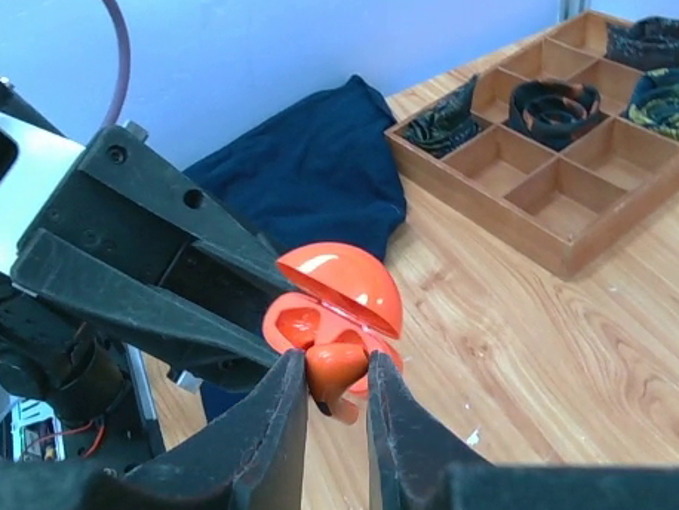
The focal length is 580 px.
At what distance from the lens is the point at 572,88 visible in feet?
1.986

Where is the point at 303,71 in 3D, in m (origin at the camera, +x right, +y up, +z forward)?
(-0.046, 0.236, 0.765)

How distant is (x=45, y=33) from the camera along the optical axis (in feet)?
2.053

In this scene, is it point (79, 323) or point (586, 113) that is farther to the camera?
point (586, 113)

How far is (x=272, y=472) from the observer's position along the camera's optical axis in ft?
0.262

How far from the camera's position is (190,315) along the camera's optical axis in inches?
8.24

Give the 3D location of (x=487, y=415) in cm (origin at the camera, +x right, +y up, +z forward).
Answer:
(11.6, -12.7, 44.4)

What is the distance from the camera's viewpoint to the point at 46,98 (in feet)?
2.174

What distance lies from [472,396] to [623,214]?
223 millimetres

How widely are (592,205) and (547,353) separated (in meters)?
0.177

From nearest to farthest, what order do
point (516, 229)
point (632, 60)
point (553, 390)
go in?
point (553, 390), point (516, 229), point (632, 60)

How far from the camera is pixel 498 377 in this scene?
1.528 ft

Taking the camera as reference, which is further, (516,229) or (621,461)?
(516,229)

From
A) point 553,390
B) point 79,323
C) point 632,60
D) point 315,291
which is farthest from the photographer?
point 632,60

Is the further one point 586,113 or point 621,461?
point 586,113

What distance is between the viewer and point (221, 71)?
0.723 meters

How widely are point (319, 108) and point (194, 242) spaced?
1.798ft

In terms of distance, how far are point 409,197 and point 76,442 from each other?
407mm

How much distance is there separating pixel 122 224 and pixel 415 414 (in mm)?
170

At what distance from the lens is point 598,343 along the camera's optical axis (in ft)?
1.534

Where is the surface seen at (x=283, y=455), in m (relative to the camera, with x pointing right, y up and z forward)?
(-0.009, -0.032, 0.089)

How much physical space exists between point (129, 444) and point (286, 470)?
444mm

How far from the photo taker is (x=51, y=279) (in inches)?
8.23
